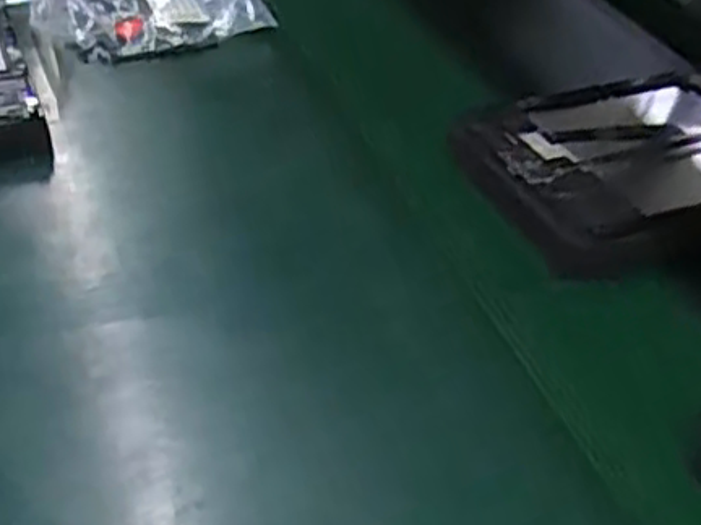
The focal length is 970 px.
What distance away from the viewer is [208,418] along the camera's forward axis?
1.471 feet

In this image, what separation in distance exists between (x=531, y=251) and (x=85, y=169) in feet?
0.91

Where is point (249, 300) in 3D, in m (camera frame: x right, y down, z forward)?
(-0.054, 0.020, 0.515)

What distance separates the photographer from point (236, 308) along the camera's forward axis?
51.2cm

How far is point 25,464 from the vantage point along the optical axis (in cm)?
41.7

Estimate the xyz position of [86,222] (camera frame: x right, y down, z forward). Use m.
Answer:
(-0.155, -0.023, 0.565)

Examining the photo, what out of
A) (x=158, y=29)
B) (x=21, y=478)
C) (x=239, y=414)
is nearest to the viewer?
(x=21, y=478)

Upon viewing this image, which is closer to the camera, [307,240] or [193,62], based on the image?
[307,240]

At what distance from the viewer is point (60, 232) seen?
21.87 inches

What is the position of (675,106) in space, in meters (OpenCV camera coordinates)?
(0.222, -0.107, 0.686)

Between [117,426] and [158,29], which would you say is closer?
[117,426]

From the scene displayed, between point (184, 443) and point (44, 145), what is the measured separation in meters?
0.26

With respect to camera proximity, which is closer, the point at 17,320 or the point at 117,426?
the point at 117,426

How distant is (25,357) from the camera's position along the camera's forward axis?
47.5 cm

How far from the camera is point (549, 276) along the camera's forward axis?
533mm

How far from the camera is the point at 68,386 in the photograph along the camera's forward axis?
46.2 centimetres

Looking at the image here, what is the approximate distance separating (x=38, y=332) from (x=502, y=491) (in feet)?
0.81

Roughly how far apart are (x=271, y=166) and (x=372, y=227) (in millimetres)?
80

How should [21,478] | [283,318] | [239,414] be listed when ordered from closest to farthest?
[21,478]
[239,414]
[283,318]

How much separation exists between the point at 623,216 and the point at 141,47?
0.37 m

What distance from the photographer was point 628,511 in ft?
1.41

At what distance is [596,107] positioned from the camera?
2.214 feet

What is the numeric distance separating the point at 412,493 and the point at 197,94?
331 millimetres
